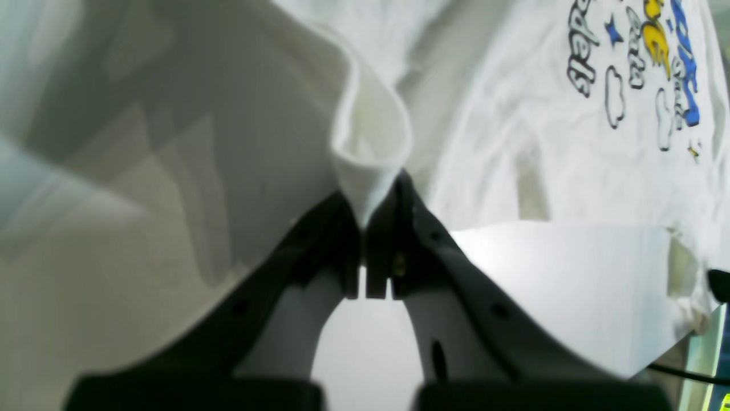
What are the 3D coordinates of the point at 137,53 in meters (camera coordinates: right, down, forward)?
(-0.076, -0.051, 0.100)

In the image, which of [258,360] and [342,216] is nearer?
[258,360]

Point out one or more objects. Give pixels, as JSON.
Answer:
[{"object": "shirt", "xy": [513, 143]}]

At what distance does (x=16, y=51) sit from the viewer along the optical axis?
0.085 meters

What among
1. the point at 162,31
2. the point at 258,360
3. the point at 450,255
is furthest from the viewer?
the point at 162,31

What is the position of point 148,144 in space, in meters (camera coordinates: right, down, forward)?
(-0.075, -0.021, 0.103)

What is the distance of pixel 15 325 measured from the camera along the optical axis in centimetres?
8.8

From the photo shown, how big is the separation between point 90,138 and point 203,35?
0.165 ft

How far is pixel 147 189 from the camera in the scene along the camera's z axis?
10.4 cm

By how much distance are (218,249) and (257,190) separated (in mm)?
26

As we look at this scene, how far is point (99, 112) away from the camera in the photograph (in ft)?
0.316

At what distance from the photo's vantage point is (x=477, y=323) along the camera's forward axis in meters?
0.060

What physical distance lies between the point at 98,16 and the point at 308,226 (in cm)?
9.4

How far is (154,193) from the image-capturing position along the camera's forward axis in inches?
4.12

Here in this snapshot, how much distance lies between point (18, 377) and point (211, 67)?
113 mm

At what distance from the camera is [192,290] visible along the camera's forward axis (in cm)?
11.1

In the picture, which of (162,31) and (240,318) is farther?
(162,31)

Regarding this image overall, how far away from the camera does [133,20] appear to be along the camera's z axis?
9.9 centimetres
